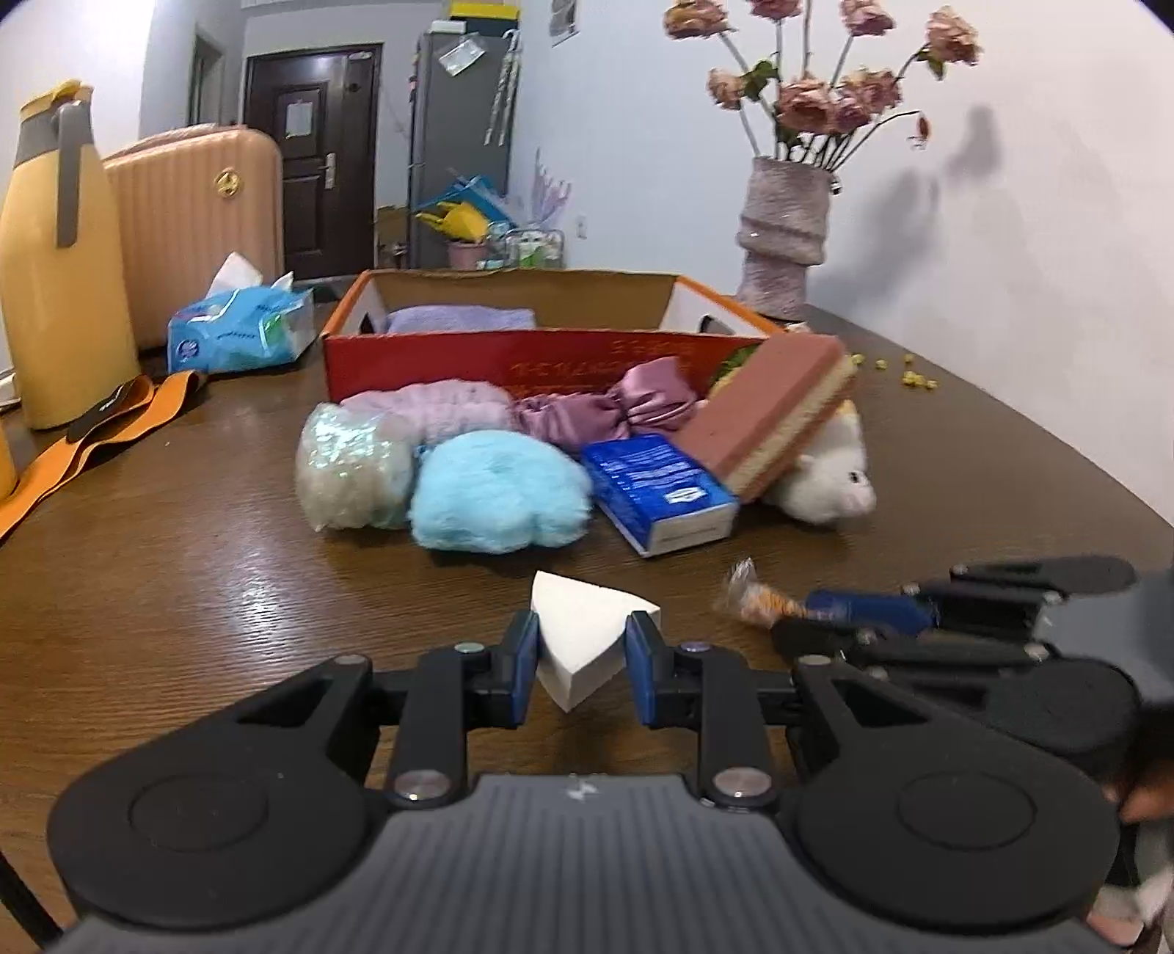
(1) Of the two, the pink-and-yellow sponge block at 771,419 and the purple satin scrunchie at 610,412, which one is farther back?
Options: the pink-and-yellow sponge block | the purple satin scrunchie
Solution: the purple satin scrunchie
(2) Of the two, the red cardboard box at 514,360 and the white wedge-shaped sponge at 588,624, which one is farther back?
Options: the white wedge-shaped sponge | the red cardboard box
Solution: the red cardboard box
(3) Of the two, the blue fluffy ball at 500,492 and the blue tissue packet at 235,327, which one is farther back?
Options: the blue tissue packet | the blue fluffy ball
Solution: the blue tissue packet
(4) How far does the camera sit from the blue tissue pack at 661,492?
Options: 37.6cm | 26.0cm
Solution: 26.0cm
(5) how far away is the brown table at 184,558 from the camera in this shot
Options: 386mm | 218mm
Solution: 218mm
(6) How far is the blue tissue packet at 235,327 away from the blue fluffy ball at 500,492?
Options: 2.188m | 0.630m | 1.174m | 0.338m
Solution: 0.338m
